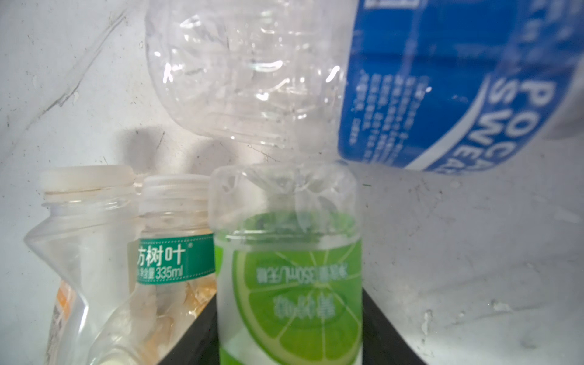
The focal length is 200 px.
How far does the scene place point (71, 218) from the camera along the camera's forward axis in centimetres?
10.5

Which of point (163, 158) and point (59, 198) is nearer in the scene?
point (59, 198)

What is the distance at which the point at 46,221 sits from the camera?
10.3cm

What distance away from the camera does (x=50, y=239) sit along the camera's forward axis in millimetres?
100

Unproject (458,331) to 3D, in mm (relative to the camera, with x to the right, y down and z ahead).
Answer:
(83, 71, 100)

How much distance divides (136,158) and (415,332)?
203 mm

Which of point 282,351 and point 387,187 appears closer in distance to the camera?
point 282,351

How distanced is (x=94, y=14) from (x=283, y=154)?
0.19 meters

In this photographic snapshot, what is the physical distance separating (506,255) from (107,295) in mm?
190

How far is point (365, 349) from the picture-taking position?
0.230 ft

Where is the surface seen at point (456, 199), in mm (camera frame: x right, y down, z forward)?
(81, 10, 98)

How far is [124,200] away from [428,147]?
150mm

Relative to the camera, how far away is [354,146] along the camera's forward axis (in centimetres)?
6.3

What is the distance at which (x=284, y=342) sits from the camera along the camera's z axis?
61 mm

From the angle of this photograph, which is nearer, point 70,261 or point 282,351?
point 282,351

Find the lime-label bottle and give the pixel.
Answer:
[284,240]

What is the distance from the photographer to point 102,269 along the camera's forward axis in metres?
0.10

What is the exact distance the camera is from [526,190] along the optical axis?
91 millimetres
